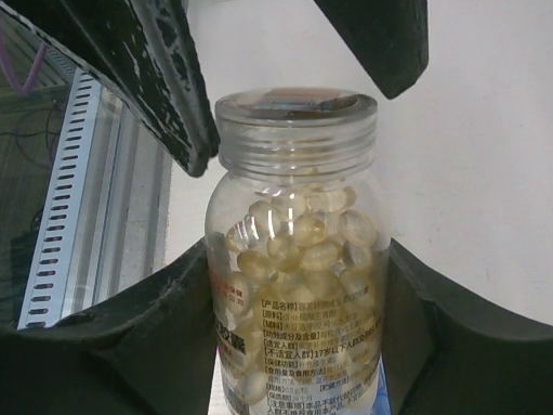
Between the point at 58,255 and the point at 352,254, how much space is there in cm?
37.3

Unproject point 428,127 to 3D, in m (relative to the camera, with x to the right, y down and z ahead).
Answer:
(0.142, -0.075, 0.383)

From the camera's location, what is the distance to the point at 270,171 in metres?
0.092

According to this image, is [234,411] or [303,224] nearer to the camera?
[303,224]

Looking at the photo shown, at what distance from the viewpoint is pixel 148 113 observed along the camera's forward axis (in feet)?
0.306

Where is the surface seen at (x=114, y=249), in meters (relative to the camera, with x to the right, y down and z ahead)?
(-0.147, 0.038, 0.393)

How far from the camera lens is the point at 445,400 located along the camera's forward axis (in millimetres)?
73

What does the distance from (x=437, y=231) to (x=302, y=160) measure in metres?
0.287

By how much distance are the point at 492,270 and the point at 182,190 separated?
0.279 meters

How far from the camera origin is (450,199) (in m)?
0.352

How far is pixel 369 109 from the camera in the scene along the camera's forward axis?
93 mm

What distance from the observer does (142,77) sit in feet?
0.290

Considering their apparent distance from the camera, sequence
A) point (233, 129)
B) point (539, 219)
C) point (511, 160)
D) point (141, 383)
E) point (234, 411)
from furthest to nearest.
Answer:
point (511, 160) → point (539, 219) → point (234, 411) → point (233, 129) → point (141, 383)

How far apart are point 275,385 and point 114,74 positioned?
0.280 ft

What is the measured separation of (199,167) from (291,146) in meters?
0.020

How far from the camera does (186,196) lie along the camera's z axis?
1.306ft

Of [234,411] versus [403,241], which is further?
[403,241]

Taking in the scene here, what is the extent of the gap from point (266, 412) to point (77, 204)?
362mm

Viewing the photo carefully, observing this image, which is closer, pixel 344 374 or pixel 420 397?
pixel 420 397

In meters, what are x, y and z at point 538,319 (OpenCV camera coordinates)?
(0.197, 0.084, 0.305)

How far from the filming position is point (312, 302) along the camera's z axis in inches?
3.92

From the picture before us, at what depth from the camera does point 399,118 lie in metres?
0.391

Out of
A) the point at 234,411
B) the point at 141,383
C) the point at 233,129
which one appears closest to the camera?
the point at 141,383
